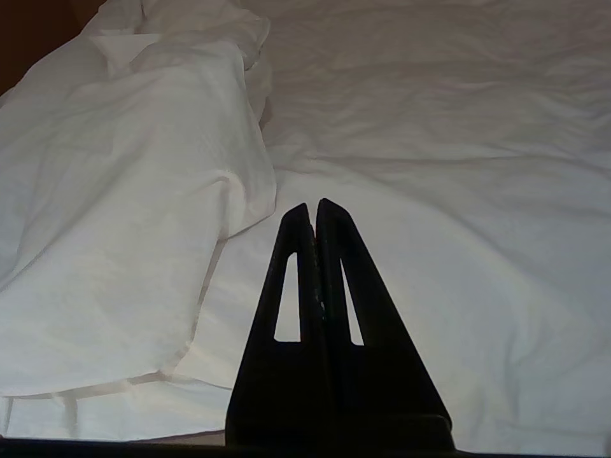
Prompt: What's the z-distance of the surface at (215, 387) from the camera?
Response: About 42.6 centimetres.

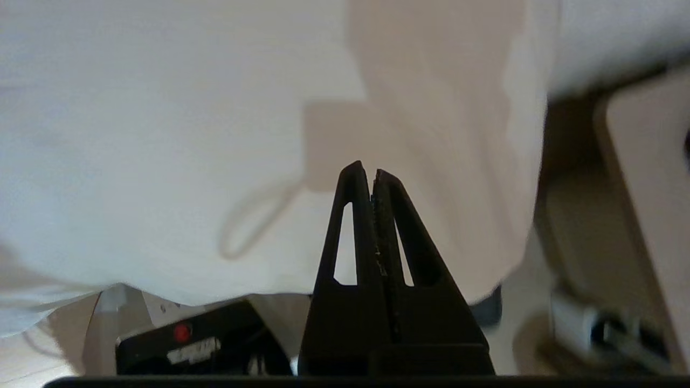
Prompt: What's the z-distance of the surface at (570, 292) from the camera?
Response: About 70.2 centimetres.

